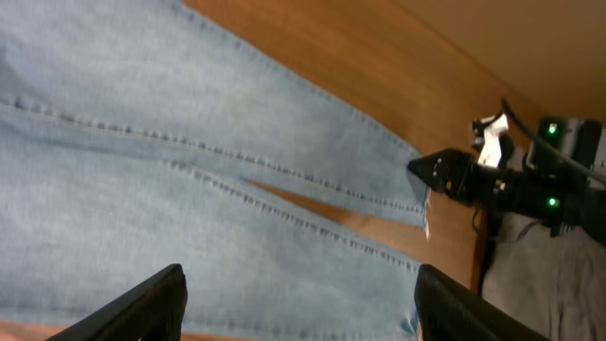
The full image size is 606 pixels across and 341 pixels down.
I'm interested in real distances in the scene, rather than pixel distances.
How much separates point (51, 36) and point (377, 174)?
44.2 cm

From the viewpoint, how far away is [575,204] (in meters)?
0.325

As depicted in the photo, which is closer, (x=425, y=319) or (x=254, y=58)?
(x=425, y=319)

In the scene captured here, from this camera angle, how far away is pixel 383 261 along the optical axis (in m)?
0.467

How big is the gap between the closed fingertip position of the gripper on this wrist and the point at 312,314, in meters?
0.341

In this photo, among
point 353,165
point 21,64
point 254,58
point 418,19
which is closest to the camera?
point 21,64

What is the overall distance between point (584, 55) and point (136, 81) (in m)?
0.794

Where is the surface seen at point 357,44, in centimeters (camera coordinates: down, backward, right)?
(-21.3, -51.7, 9.0)

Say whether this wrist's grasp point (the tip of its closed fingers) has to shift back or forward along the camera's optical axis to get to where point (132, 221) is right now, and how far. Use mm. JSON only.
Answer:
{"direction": "forward", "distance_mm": 228}

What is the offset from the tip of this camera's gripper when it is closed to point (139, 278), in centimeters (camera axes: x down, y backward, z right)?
(7.8, -22.2, -17.0)

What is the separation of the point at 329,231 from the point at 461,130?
374 mm

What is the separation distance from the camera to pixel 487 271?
558 mm

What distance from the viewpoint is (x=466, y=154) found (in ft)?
1.381

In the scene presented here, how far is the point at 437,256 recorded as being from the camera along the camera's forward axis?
524 mm

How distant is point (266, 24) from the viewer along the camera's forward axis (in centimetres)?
44.1

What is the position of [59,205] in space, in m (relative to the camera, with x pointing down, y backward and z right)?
(0.033, -0.296, -0.239)

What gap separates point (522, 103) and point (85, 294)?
0.914 meters

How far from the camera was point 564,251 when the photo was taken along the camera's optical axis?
2.156 ft

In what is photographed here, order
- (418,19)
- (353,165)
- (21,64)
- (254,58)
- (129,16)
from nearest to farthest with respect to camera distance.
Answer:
(21,64)
(129,16)
(254,58)
(353,165)
(418,19)

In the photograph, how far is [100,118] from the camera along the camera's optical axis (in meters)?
0.325

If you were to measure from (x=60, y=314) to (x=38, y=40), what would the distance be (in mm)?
273

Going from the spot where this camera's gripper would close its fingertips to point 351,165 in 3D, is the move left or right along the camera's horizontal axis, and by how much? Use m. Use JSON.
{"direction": "right", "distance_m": 0.073}

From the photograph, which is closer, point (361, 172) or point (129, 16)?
point (129, 16)

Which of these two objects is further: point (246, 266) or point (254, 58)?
point (254, 58)

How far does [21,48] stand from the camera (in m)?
0.303

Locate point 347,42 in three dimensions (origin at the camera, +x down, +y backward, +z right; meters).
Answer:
(-0.214, -0.508, 0.072)

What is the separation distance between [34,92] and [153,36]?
0.446 ft
